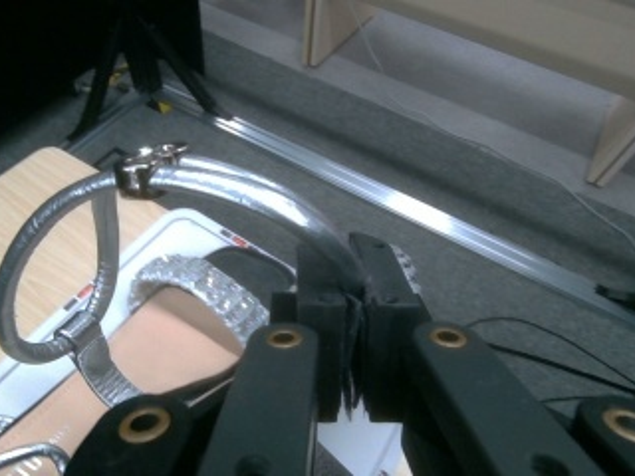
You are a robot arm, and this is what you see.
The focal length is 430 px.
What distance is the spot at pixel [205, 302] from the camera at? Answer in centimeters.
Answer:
~25.7 cm
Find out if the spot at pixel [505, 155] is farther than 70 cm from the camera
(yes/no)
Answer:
Yes
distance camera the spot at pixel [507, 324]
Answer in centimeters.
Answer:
~117.7 cm
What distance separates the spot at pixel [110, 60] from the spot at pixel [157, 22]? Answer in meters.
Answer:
~0.195 m
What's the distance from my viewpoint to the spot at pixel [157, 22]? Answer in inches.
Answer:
~53.3 in
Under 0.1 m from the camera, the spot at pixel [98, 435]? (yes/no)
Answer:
Yes
